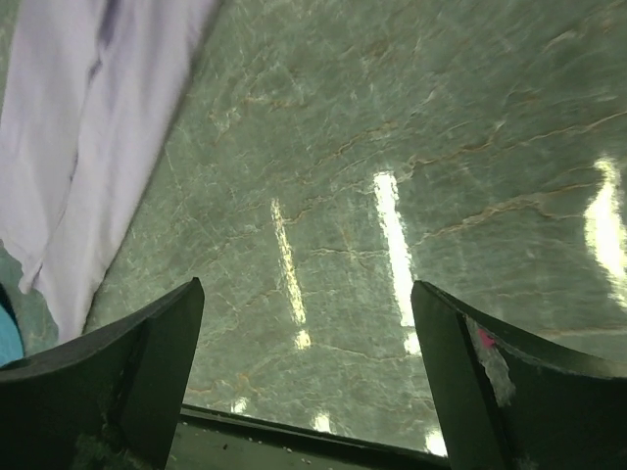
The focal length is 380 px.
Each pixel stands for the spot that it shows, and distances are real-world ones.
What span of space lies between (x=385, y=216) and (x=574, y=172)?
97 mm

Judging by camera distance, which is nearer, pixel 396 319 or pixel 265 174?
pixel 396 319

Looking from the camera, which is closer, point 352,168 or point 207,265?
point 352,168

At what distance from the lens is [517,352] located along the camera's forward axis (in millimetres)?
79

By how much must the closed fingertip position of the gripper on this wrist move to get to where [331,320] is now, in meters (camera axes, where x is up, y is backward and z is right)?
(-0.039, -0.119, 0.016)

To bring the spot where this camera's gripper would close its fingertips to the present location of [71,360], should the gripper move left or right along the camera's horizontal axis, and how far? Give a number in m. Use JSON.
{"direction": "left", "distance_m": 0.046}

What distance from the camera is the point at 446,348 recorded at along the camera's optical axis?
0.372 feet

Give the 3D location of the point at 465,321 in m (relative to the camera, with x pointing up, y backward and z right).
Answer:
(-0.023, -0.100, 0.040)

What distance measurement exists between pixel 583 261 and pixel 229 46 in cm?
25.1

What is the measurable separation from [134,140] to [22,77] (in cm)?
20.9

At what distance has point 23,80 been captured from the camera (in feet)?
1.369

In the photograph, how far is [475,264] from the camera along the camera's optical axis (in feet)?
0.688

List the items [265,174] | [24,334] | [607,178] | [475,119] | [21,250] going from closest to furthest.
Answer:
[607,178]
[475,119]
[265,174]
[21,250]
[24,334]

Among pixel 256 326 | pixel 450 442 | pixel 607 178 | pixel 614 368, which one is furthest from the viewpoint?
pixel 256 326

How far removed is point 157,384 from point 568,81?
205 mm

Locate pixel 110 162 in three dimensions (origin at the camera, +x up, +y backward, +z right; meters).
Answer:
(0.069, -0.355, -0.188)

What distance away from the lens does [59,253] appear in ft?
1.459

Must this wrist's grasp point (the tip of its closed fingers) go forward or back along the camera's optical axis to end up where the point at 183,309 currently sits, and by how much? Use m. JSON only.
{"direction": "back", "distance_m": 0.023}

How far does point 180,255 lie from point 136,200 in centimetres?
6.6

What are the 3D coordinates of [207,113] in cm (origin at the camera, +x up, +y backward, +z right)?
(9.2, -28.7, -7.9)

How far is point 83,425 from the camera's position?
0.234 feet

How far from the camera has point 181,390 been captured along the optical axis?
0.409 ft

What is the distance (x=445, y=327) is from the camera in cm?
11.4

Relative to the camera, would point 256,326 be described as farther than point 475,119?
Yes

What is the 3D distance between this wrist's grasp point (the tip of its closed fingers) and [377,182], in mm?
105

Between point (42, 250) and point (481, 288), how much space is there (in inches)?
19.83

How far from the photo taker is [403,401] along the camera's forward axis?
0.826 feet
